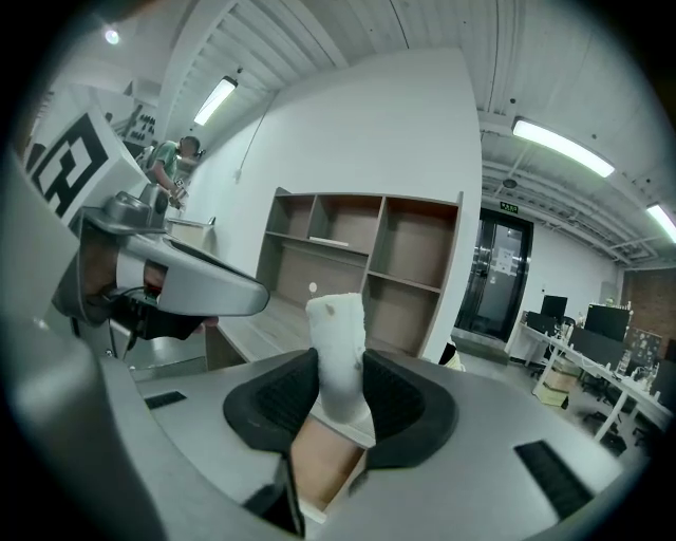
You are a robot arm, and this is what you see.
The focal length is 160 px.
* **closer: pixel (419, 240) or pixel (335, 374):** Pixel (335, 374).
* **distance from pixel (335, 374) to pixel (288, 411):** 0.038 m.
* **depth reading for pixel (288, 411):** 0.067 m.
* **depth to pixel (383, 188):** 0.644 m.
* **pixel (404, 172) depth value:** 0.603 m.
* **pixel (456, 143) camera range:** 0.489 m.
